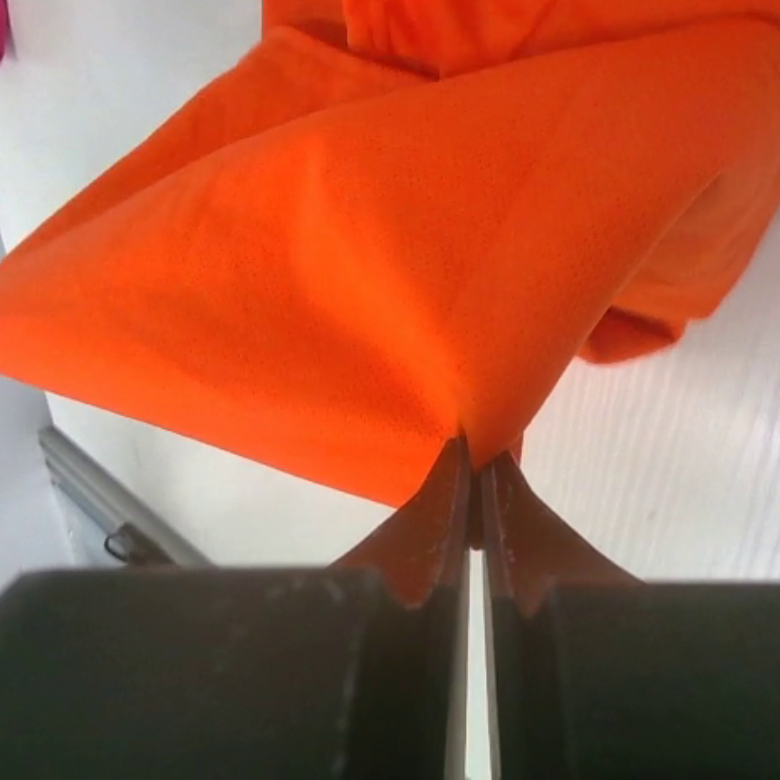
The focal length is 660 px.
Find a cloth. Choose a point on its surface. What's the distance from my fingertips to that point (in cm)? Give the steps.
Where the fingertips would meet: pixel (474, 463), depth ≈ 14.9 cm
Cloth: pixel (413, 260), depth ≈ 14.9 cm
Ahead = object depth - fingertip depth = 14.9 - 14.9 = 0.0 cm
Right of the fingertips ≈ -1.4 cm
Down from the fingertips ≈ -4.6 cm
Straight-line distance = √(ahead² + right² + down²) = √(0.0² + (-1.4)² + (-4.6)²) = 4.8 cm
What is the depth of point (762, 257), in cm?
19.2
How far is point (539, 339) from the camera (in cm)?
13.8
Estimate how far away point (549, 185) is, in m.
0.149
